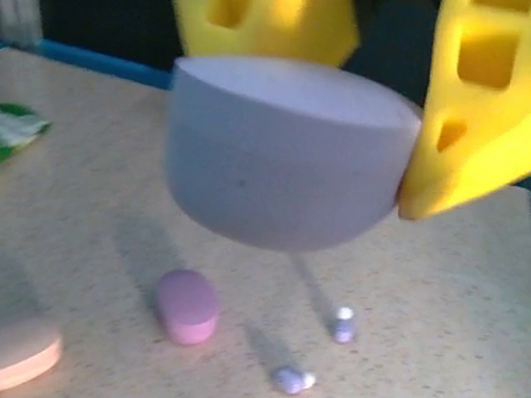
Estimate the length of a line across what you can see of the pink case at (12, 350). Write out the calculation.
Actual span ≈ 4.0 cm
Edges: (2, 323), (24, 382)
Span in pixels = √((24 - 2)² + (382 - 323)²) = 63 px
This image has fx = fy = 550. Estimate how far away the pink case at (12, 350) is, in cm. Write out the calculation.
Distance = focal length · actual span / span in pixels = 550 · 4.0 / 63 = 34.9 cm
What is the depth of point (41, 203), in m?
0.484
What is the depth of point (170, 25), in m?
0.723
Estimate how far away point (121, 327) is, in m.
0.392
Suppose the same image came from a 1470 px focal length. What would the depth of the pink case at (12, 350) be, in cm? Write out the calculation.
Distance = focal length · actual span / span in pixels = 1470 · 4.0 / 63 = 93.3 cm
